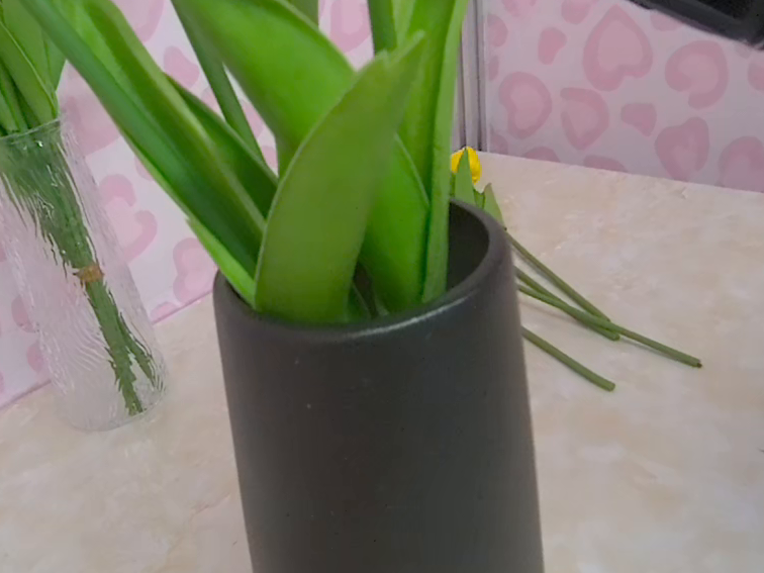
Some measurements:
Suppose the picture is shown in a mirror. Does the vase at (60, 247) then appear on the right?
=> yes
If the image were mistakenly rotated a full 360 degrees, which side of centre would the vase land on, right or left?
=> left
